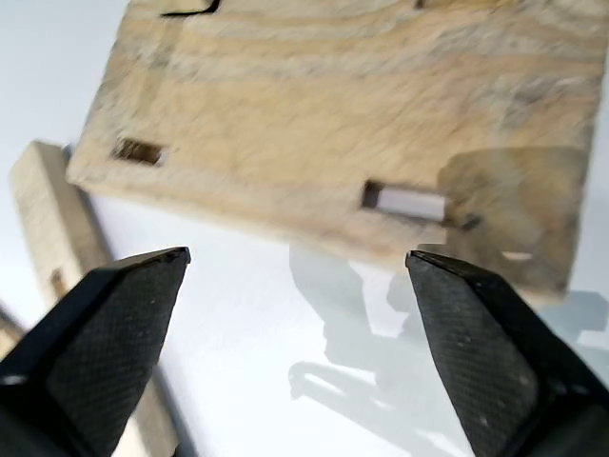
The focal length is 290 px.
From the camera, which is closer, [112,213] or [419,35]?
[419,35]

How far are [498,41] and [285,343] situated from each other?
0.511 feet

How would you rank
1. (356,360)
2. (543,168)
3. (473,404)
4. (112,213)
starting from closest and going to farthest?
(473,404)
(543,168)
(356,360)
(112,213)

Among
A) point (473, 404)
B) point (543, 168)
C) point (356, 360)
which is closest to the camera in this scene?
point (473, 404)

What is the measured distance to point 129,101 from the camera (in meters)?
0.16

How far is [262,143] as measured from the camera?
0.14 metres

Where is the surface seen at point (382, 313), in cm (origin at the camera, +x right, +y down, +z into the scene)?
(3.5, 3.2, 13.0)

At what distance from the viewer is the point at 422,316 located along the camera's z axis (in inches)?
3.56

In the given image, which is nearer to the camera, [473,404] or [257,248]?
[473,404]

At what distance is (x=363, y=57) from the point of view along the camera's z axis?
0.13 m

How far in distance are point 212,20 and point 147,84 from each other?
49 mm

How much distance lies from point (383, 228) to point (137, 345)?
92 mm

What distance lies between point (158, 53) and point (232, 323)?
0.503 ft

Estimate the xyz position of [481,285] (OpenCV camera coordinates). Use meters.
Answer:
(0.040, 0.009, 0.066)

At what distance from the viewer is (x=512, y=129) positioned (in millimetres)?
107

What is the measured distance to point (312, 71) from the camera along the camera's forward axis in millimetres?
133

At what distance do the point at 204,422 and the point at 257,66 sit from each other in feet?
0.59

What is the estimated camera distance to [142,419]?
0.450 ft

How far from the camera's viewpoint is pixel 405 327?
127 millimetres

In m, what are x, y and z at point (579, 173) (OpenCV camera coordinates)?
(0.095, -0.024, 0.099)

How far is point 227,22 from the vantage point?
150 mm

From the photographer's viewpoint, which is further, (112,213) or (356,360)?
(112,213)

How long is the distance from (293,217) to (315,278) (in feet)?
0.11
